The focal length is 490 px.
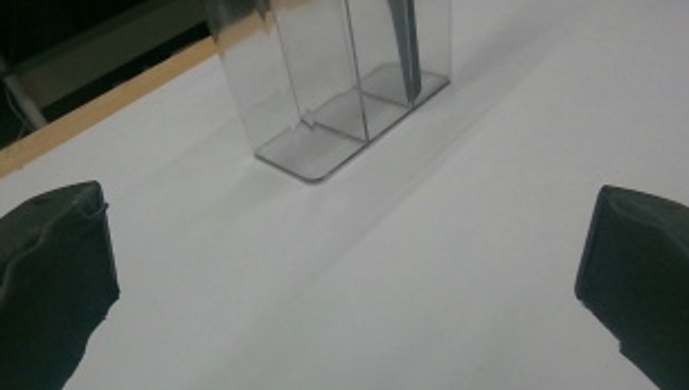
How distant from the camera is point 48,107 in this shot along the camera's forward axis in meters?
1.513

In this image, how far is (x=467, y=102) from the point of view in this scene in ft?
0.988

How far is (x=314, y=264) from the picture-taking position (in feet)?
0.712

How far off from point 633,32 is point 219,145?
27.7 cm

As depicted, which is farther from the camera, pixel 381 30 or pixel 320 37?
pixel 381 30

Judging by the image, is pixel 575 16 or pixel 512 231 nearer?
pixel 512 231

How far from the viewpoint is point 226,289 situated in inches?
8.37

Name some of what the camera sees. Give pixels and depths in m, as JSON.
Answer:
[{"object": "organiser", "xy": [329, 64], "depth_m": 0.237}]

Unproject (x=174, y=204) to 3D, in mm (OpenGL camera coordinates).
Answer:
(-97, -5, -270)

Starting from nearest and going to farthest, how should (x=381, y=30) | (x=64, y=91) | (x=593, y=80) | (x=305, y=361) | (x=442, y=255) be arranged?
(x=305, y=361) < (x=442, y=255) < (x=381, y=30) < (x=593, y=80) < (x=64, y=91)

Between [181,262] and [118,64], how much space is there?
1670mm

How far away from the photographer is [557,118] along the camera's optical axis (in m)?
0.274

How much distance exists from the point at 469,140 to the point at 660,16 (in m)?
0.181

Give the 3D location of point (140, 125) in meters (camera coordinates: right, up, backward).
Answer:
(-0.152, 0.052, -0.355)

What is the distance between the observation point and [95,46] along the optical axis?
158.0 cm

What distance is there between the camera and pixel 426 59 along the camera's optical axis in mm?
292

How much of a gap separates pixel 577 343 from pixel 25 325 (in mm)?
166

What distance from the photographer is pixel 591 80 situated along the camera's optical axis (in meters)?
0.298
